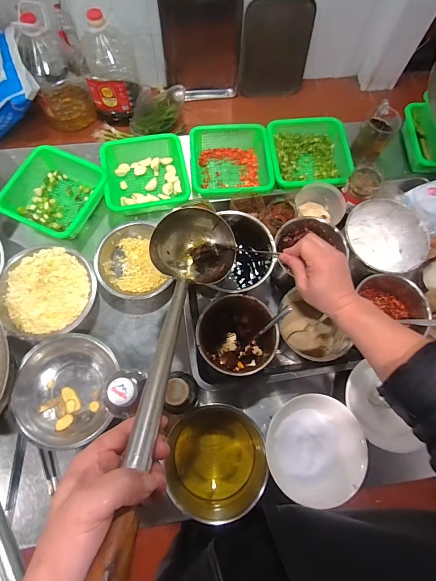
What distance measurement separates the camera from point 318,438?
1.709 feet

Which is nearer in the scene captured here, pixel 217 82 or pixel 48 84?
pixel 48 84

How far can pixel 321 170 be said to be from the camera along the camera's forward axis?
2.570ft

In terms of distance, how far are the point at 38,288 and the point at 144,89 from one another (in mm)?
1360

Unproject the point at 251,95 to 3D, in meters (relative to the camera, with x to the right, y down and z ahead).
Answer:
(0.211, -1.235, 2.093)

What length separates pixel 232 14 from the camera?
167.2cm

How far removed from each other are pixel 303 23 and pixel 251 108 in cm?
52.1

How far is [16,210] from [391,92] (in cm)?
244.9

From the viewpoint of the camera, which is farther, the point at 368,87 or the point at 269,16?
the point at 368,87

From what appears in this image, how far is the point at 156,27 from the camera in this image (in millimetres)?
1684

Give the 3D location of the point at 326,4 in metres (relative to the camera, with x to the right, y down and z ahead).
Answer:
(0.573, -1.517, 1.751)

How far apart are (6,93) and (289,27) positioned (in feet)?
4.944

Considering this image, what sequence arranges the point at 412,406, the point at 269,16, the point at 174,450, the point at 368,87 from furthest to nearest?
the point at 368,87 → the point at 269,16 → the point at 174,450 → the point at 412,406

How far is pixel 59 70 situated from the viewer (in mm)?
1798

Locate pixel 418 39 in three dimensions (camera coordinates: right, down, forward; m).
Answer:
(1.095, -1.369, 1.802)

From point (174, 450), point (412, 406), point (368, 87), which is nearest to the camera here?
point (412, 406)

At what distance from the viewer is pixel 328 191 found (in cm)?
70.5

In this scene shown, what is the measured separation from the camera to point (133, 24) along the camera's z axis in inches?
65.82

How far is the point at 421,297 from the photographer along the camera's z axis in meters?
0.606

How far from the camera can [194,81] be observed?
77.11 inches

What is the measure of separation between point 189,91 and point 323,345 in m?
1.924

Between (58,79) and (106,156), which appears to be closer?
(106,156)

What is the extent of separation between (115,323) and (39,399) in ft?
0.608
